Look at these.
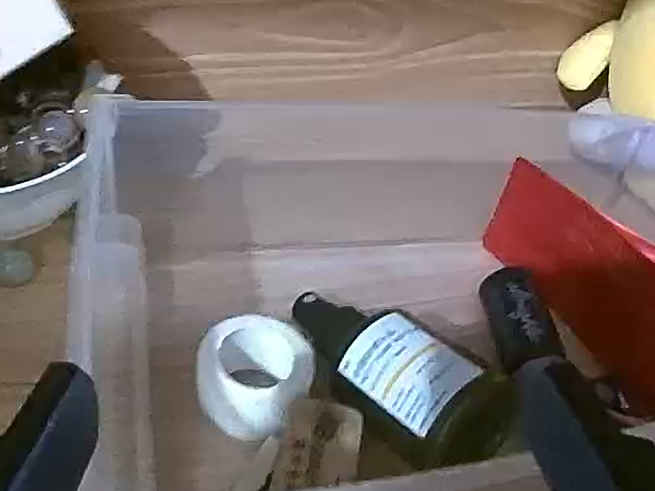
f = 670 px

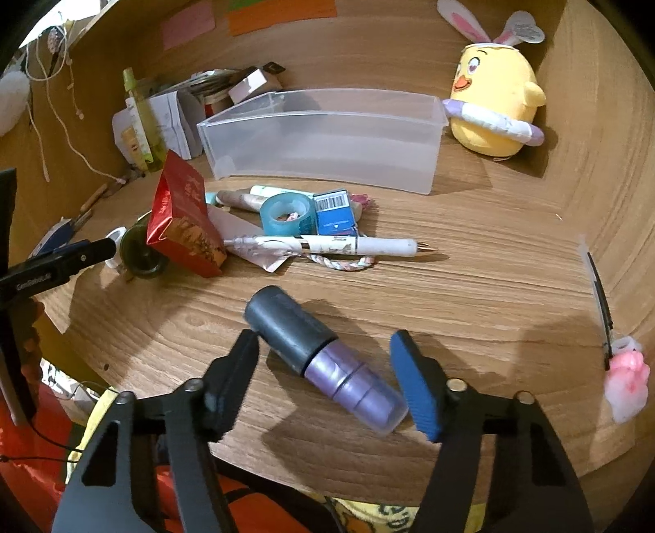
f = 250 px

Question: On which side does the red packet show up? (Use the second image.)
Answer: left

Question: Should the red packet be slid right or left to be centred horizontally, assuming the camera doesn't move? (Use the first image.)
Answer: left

